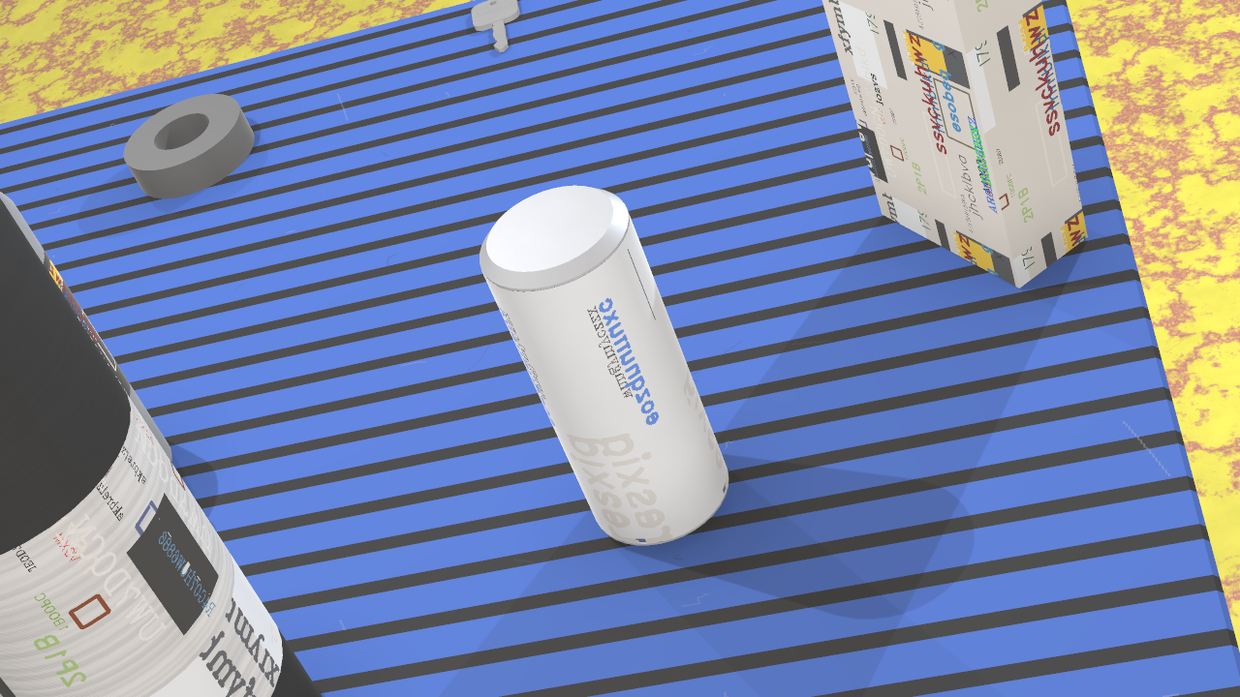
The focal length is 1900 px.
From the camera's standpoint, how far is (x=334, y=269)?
904mm

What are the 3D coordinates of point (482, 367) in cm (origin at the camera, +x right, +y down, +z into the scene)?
(-5.9, 0.8, 81.2)

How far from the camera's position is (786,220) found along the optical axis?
2.702ft

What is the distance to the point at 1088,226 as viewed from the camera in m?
0.759

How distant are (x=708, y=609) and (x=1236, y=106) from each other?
148.0 cm

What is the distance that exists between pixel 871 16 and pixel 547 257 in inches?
6.99

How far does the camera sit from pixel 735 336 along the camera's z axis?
775 millimetres

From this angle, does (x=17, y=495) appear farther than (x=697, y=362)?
No

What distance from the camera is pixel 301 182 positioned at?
3.195 ft

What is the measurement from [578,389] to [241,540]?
201mm

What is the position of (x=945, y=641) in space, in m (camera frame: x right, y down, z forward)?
(0.107, 0.097, 0.626)

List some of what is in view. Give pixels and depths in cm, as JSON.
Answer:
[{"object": "can", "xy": [605, 362], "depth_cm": 63.9}]

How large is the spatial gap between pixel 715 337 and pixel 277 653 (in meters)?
0.229

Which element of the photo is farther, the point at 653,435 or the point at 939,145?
the point at 939,145

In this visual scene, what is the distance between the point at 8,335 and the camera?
1.755 feet

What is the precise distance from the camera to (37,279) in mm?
552

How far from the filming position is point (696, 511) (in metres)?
0.690

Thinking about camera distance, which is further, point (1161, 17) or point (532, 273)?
point (1161, 17)
